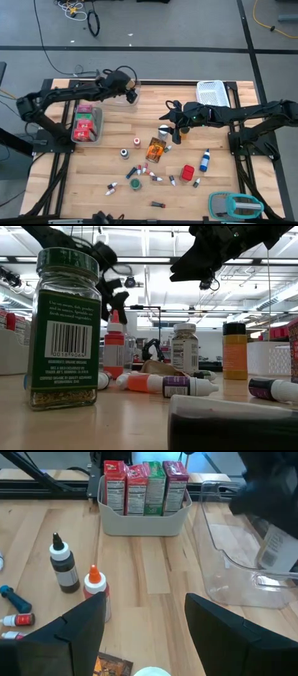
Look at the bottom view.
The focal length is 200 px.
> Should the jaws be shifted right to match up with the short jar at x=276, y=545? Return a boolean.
True
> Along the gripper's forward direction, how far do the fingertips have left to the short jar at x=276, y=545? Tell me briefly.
194 mm along the approach axis.
